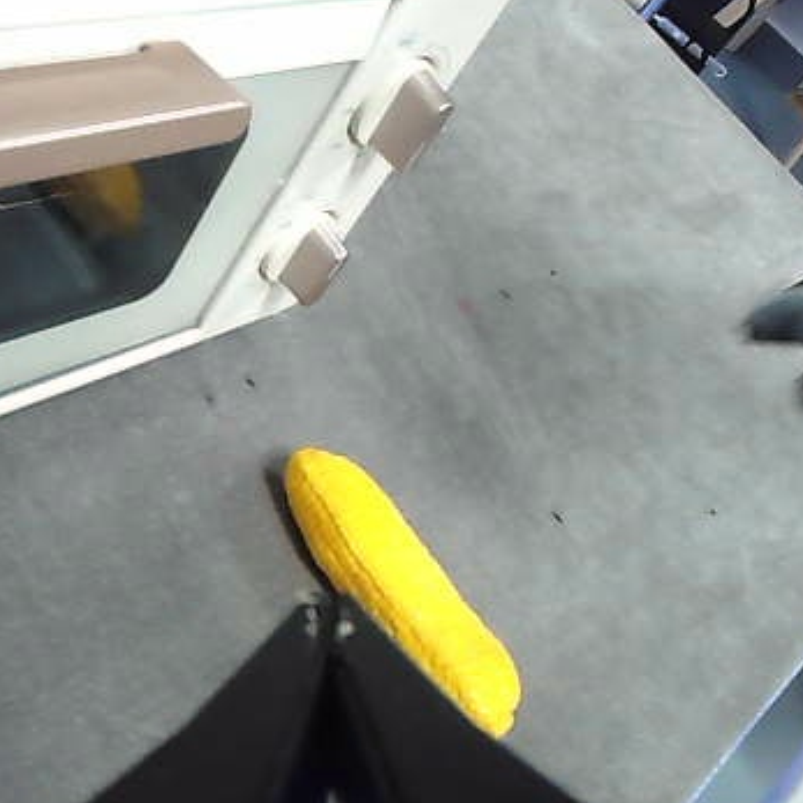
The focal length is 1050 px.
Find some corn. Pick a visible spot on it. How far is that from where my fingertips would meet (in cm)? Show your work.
Where the fingertips would meet: at (335, 670), depth ≈ 12.3 cm
Corn: at (401, 586), depth ≈ 39.7 cm
Forward = object depth - fingertip depth = 39.7 - 12.3 = 27.4 cm
Right of the fingertips ≈ 2.7 cm
Down from the fingertips ≈ 3.4 cm
Total distance = √(forward² + right² + down²) = √(27.4² + 2.7² + 3.4²) = 27.7 cm
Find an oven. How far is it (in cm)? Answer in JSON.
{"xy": [45, 10], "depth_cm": 22.1}
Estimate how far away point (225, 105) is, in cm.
24.4
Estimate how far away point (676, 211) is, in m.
0.767
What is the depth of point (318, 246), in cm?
40.6
